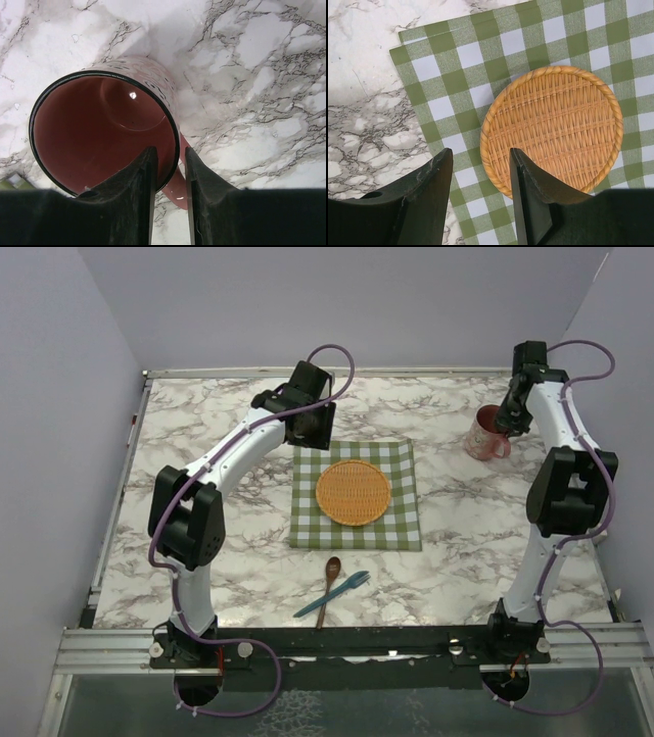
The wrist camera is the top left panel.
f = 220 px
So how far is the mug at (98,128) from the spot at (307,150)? around 236 mm
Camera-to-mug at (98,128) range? around 208 mm
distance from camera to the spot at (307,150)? around 250 mm
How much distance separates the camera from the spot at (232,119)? around 243 mm
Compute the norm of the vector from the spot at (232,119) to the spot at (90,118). around 148 mm
